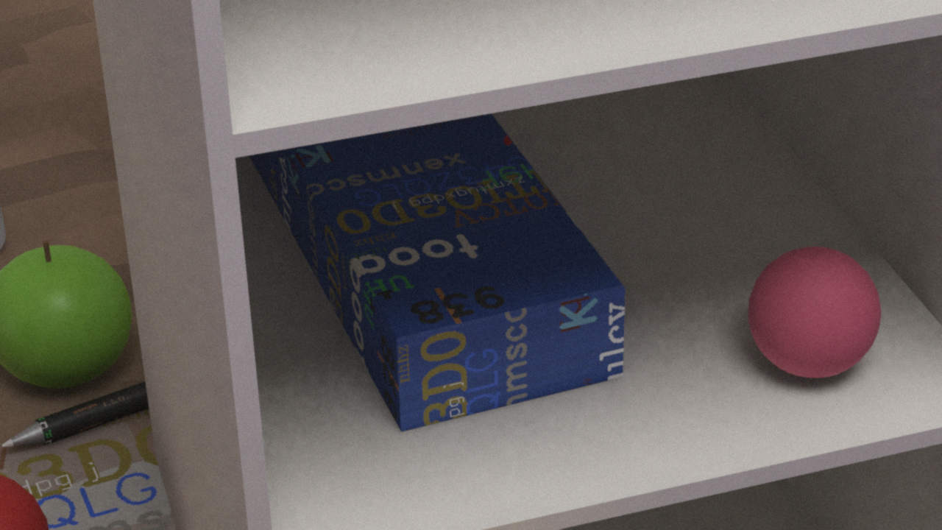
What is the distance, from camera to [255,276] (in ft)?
2.41

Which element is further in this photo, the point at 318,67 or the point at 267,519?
the point at 267,519

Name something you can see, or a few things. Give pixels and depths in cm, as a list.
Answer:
- marker (83, 417): 90.8 cm
- box (450, 267): 67.1 cm

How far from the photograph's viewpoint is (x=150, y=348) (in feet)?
2.68

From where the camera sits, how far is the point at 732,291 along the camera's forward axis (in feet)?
2.37

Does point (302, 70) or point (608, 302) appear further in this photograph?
point (608, 302)

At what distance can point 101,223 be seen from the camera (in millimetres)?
1056

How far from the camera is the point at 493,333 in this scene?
0.65 m

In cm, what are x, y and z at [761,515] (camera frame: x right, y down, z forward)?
(11.9, 10.3, 85.0)

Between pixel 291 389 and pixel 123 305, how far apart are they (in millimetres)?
267

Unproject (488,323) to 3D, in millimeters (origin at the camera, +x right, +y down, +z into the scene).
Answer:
(5, 18, 649)

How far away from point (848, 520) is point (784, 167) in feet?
0.47

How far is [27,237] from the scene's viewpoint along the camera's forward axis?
104.7 centimetres

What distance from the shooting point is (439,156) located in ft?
2.39

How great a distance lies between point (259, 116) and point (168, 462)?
0.34 m

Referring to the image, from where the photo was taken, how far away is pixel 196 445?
703mm

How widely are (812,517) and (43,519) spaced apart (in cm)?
31.1
